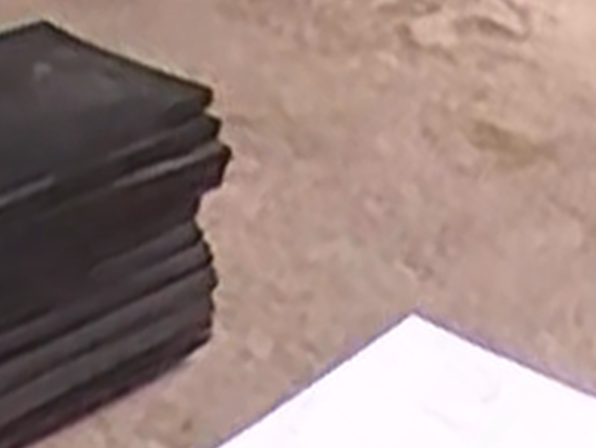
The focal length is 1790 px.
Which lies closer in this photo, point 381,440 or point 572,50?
point 381,440

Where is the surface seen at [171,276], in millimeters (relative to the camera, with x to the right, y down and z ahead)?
(-65, 27, 916)

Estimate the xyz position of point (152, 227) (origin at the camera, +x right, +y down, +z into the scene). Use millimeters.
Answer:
(-72, 2, 894)

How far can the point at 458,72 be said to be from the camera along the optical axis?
131.2 centimetres

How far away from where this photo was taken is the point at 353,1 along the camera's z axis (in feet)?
4.682

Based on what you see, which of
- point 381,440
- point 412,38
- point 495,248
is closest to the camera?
point 381,440

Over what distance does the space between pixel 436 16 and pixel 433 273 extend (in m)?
0.394

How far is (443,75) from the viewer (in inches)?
51.89

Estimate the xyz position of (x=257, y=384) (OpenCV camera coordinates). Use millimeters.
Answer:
(-21, 86, 954)

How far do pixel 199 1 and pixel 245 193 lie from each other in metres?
0.292

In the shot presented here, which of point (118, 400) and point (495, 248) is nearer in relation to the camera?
point (118, 400)

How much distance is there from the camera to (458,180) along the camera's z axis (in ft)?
3.854

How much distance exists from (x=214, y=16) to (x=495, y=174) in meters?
0.299

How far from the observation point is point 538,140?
1.228 m

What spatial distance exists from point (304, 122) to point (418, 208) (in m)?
0.120

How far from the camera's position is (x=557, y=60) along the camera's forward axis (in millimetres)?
1368

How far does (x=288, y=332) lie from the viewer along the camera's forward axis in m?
0.986

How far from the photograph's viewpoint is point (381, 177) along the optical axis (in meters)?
1.176

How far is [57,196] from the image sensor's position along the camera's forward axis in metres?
0.842

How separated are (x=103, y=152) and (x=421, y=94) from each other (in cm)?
49.1

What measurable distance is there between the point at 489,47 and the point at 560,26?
0.078 m

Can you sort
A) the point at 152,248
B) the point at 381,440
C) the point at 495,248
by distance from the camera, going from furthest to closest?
the point at 495,248 > the point at 152,248 > the point at 381,440

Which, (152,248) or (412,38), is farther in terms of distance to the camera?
(412,38)
